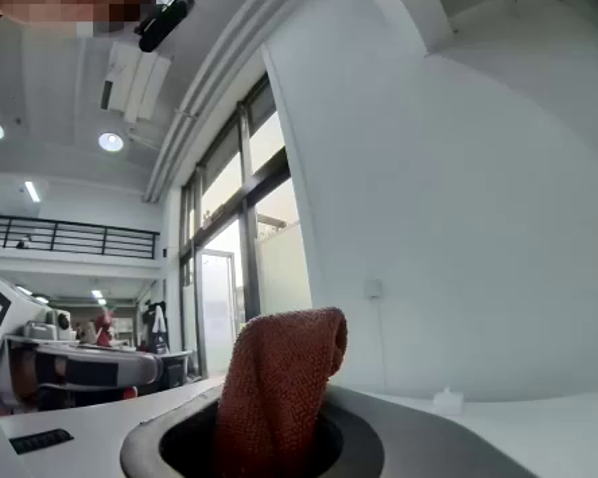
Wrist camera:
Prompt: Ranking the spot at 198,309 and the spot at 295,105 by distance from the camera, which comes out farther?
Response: Probably the spot at 198,309.

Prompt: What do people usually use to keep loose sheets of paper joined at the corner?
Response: A staple or paper clip

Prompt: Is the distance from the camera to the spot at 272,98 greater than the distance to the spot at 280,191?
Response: yes

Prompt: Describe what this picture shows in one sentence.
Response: A reddish-brown, textured fabric item stands up out of a dark opening in front of a plain white wall, with tall windows and a railed upper level to the left.

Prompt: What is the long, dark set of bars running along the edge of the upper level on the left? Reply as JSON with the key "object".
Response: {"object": "railing"}

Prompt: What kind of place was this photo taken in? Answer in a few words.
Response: A bright indoor workspace

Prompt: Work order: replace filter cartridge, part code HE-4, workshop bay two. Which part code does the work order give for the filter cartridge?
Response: The part code for the filter cartridge is HE-4.

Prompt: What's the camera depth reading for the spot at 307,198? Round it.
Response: I'd estimate 131 centimeters.

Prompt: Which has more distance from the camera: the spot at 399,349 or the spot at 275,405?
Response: I'd go with the spot at 399,349.

